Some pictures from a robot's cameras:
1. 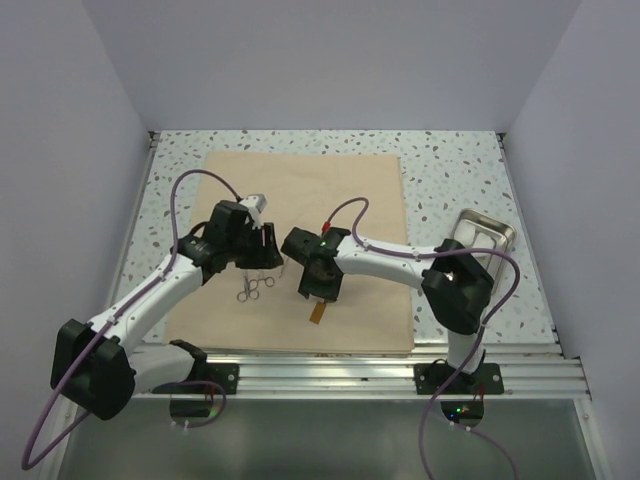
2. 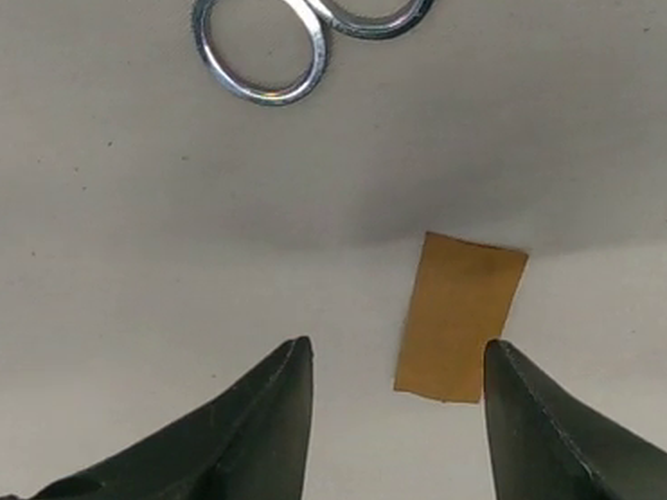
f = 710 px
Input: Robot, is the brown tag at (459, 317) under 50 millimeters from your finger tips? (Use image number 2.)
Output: Yes.
